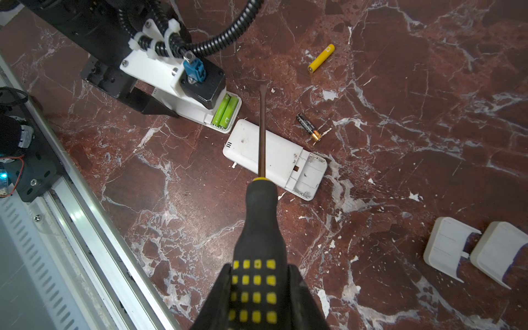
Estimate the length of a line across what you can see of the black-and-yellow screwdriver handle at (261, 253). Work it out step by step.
Physical size ≈ 2.1 cm
Endpoints: (233, 253), (286, 253)
Apparent size = 286 − 233 = 53 px
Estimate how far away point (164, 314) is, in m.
0.237
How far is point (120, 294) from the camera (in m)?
0.247
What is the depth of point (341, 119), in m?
0.248
